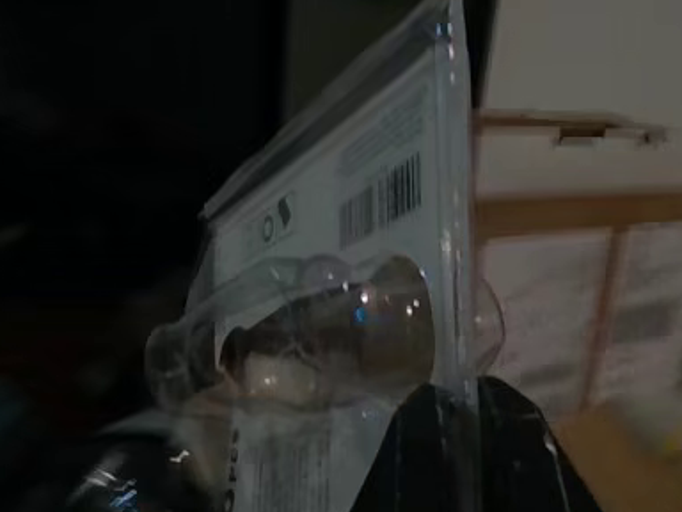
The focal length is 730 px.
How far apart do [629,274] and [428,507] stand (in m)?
0.453

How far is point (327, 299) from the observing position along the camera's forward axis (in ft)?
0.528

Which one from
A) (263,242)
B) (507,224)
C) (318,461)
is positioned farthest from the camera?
(507,224)

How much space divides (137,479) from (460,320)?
0.234 metres

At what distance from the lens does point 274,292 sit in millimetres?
190

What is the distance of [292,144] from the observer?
0.659ft

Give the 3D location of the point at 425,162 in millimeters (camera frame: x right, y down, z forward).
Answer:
(16, -17, 133)

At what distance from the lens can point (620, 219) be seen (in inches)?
18.38

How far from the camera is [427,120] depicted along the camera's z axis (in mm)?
135

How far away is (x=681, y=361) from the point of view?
21.36 inches

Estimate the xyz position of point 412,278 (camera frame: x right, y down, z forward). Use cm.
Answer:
(1.3, 0.4, 13.1)

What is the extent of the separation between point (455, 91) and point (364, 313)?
1.81 inches

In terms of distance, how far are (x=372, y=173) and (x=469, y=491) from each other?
0.260ft

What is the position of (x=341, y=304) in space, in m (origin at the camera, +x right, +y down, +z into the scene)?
(0.000, 0.010, 0.154)

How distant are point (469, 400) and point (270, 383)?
0.305 ft

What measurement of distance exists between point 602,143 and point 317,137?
30.9 centimetres

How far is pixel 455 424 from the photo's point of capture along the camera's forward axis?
0.099 m

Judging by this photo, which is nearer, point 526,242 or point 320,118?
point 320,118

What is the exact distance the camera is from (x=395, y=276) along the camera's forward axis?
0.137 meters

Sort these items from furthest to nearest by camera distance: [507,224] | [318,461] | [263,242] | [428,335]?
[507,224], [263,242], [318,461], [428,335]

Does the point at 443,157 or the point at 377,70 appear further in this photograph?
the point at 377,70

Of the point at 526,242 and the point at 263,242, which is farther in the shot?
the point at 526,242

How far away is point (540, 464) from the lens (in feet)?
0.268
